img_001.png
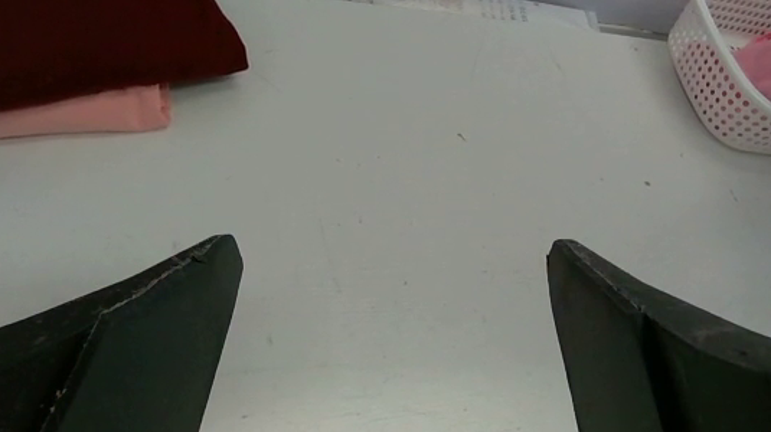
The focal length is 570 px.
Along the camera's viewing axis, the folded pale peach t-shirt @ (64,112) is 41.7 centimeters out.
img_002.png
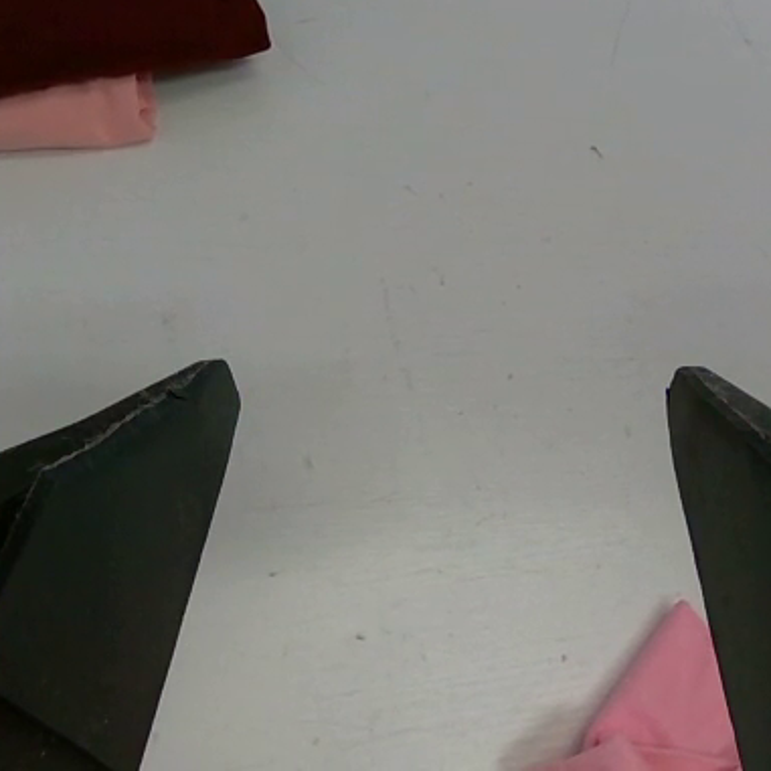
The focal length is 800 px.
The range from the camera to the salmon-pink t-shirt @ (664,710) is 35.1 centimeters.
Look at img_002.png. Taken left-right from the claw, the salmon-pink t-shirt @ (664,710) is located 8.9 centimeters to the right.
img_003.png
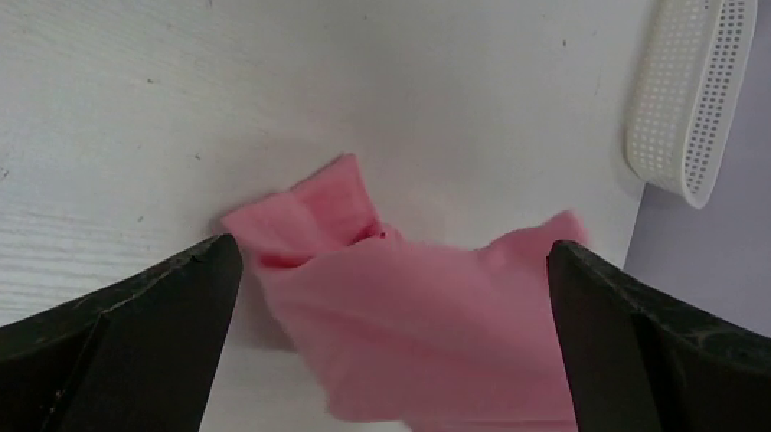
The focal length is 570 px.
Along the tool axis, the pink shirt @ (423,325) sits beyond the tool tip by 3.7 centimeters.
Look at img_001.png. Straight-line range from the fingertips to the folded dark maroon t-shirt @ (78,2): 41.1 centimeters.
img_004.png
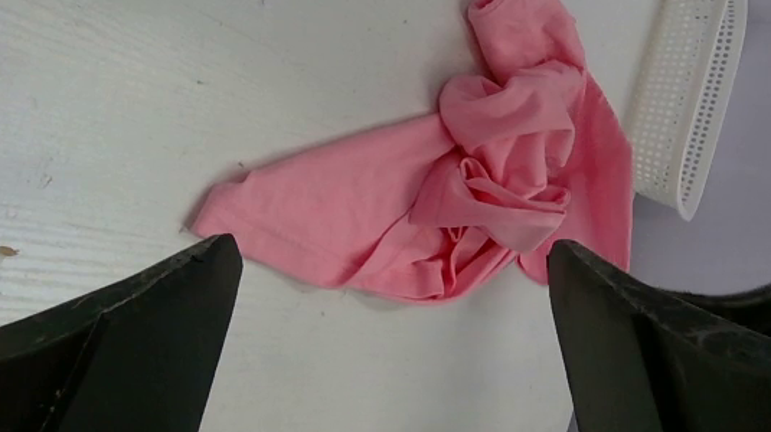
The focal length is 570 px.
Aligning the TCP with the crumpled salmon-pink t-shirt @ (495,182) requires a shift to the right.
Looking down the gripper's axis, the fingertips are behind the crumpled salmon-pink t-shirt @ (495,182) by 17.5 centimeters.
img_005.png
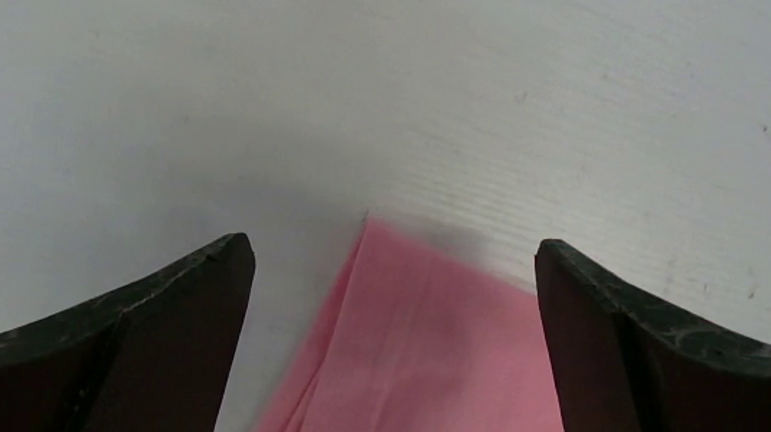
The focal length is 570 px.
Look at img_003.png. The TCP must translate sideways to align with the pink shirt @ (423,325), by 1.0 centimeters to the right.
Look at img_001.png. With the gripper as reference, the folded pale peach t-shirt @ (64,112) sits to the left.
